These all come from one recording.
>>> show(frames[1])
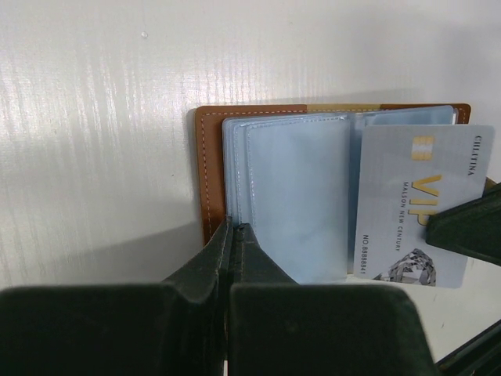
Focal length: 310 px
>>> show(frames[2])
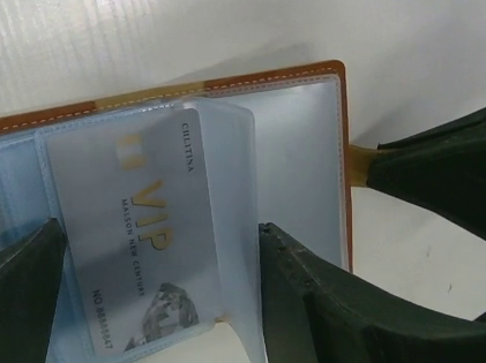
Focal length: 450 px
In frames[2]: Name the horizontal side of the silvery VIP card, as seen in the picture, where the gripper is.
Right.
